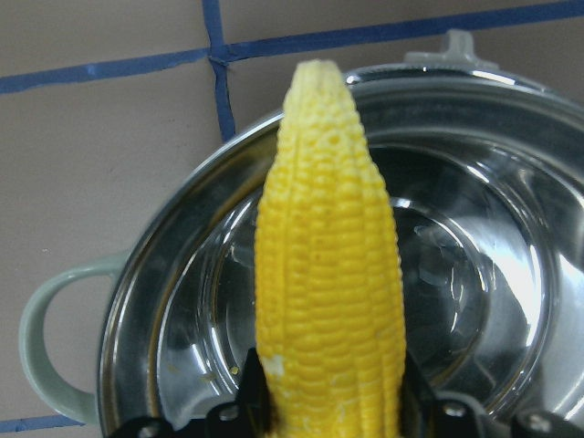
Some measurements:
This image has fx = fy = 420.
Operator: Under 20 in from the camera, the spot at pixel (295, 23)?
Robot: yep
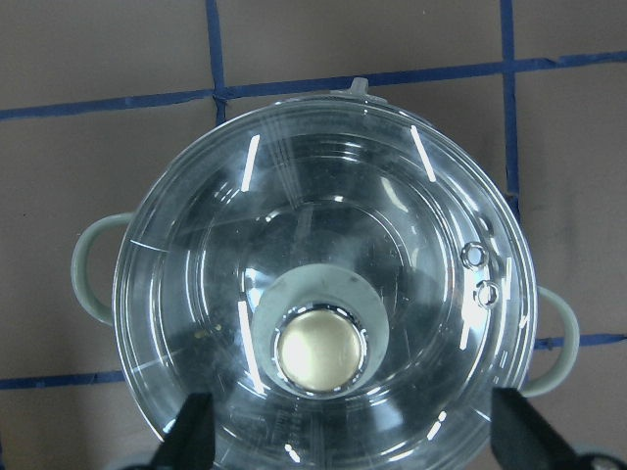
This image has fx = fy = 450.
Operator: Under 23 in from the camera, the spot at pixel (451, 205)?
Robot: yep
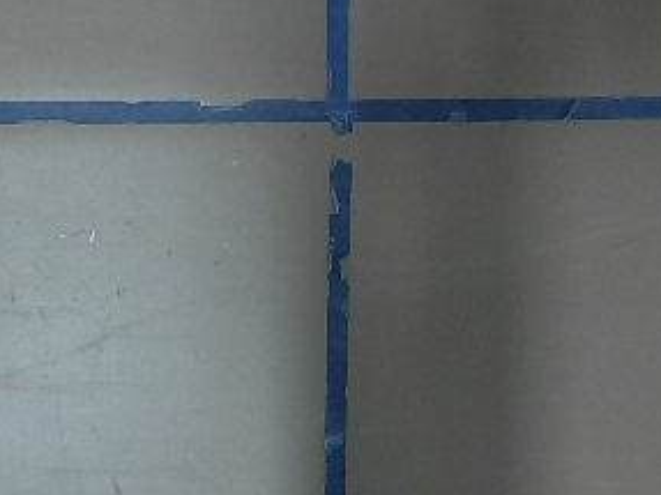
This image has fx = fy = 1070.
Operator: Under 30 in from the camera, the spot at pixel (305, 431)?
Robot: yep
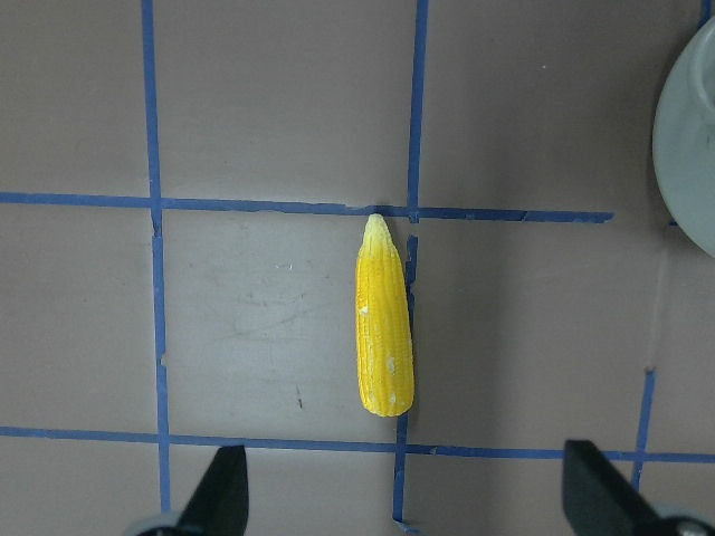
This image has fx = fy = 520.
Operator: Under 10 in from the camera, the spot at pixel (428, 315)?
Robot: nope
